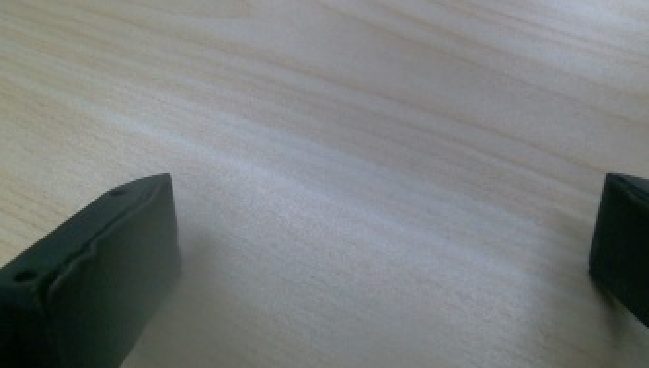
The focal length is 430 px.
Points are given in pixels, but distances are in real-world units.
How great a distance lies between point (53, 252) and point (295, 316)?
6.6 cm

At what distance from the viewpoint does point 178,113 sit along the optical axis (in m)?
0.14

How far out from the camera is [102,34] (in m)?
0.16

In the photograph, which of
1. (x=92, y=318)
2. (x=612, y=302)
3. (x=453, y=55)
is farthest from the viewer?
(x=453, y=55)

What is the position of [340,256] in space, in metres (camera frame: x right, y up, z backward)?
(0.005, -0.020, -0.121)

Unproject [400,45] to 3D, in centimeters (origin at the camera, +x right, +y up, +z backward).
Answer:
(2.7, 4.9, -14.6)

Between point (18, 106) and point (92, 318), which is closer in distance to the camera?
point (92, 318)

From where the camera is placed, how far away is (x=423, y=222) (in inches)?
4.81

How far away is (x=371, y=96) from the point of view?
0.457 feet

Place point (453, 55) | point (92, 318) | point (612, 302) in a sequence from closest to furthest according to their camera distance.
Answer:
point (92, 318), point (612, 302), point (453, 55)

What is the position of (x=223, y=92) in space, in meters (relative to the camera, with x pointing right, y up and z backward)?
(-0.034, 0.031, -0.145)

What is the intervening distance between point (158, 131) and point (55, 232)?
7.7 centimetres

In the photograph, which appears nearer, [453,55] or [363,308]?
[363,308]

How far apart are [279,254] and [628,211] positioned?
85mm

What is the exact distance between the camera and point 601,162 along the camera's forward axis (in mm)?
124

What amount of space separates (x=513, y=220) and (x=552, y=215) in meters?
0.01

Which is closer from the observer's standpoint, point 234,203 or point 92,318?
point 92,318

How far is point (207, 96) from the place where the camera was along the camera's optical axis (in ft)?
0.47

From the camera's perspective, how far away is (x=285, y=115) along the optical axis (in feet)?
0.46

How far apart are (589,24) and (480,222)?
88 millimetres

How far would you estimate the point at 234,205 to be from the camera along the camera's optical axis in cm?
12.9

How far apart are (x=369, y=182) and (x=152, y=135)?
0.237 ft

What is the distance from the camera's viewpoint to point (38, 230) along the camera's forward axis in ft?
0.44
